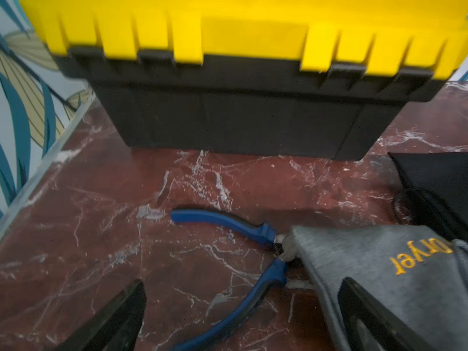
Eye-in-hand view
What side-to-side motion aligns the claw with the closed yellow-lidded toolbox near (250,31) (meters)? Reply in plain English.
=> The off-center distance of the closed yellow-lidded toolbox near (250,31) from the gripper centerline is 0.007 meters right.
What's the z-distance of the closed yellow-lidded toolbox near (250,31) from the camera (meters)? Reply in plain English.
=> Judging by eye, the closed yellow-lidded toolbox near (250,31) is 0.147 meters from the camera.
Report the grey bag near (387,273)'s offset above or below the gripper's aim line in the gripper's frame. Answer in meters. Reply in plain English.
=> In gripper coordinates, the vertical correction needed to align with the grey bag near (387,273) is 0.020 meters down.
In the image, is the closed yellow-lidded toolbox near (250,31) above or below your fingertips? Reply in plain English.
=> In the image, the closed yellow-lidded toolbox near (250,31) is above the fingertips.
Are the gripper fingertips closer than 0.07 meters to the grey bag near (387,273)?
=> nope
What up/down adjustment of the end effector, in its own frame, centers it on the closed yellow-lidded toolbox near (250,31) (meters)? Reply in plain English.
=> In the eye-in-hand camera, the up/down gap between the gripper's aim and the closed yellow-lidded toolbox near (250,31) is 0.111 meters up.
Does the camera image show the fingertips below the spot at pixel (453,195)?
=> Yep.
